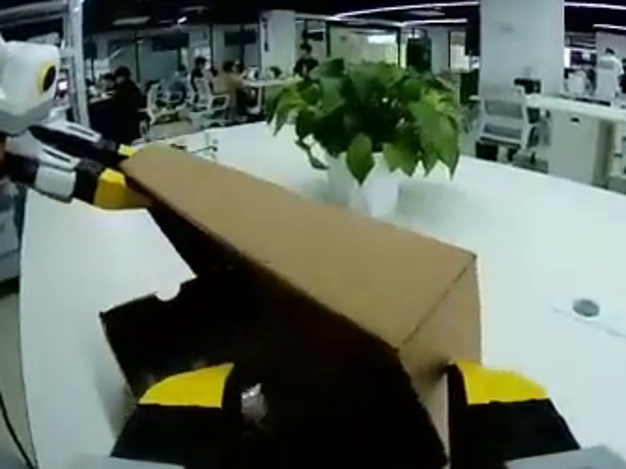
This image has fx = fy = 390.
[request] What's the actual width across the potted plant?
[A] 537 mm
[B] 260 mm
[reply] [B]
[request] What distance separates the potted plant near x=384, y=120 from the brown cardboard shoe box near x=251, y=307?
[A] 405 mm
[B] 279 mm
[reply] [A]
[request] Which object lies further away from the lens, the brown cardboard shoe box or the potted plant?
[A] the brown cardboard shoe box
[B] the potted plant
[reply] [B]
